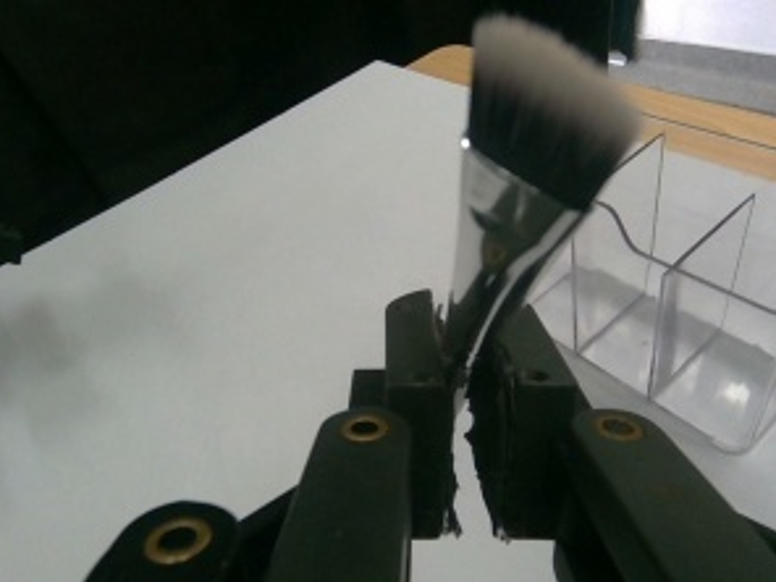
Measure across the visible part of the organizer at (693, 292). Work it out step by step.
Real span ≈ 11.5 cm
Edge pixels: (637, 395), (773, 150)
Apparent span = √((773 − 637)² + (395 − 150)²) = 280 px
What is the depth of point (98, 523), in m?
0.29
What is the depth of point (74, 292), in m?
0.43
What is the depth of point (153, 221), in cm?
48.2
